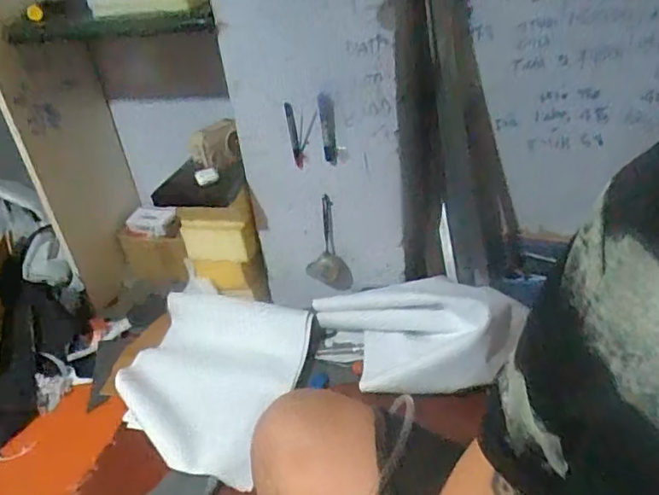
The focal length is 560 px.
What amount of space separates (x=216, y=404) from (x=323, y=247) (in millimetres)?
414

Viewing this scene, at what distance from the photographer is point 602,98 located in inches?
48.71

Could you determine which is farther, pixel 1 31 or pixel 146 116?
pixel 146 116

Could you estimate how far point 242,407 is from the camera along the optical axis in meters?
1.070

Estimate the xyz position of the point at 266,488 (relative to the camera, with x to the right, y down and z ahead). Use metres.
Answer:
(-0.064, 0.246, 0.570)

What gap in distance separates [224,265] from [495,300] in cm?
58.3

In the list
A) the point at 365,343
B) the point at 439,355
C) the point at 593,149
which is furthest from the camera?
the point at 593,149

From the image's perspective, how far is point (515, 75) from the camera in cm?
126.9

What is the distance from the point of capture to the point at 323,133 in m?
1.140

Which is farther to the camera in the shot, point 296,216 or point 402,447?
point 296,216

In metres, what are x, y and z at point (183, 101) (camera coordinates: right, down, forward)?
(-0.329, -0.329, 1.263)

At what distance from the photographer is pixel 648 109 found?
1.232 m

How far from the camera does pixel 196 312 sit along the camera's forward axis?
1.209 meters

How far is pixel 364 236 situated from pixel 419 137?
265 mm

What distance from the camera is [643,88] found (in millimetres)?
1219

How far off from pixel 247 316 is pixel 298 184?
30.7cm

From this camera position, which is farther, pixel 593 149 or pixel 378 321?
pixel 593 149

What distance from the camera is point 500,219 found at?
1.354 m

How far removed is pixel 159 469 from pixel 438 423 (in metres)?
0.493

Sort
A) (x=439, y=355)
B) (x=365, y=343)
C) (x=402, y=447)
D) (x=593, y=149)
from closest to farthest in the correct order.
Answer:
(x=402, y=447)
(x=439, y=355)
(x=365, y=343)
(x=593, y=149)

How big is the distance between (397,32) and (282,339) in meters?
0.676

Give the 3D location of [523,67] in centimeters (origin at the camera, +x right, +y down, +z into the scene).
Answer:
(43.9, -40.6, 126.2)

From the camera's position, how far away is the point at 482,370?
1.019 m
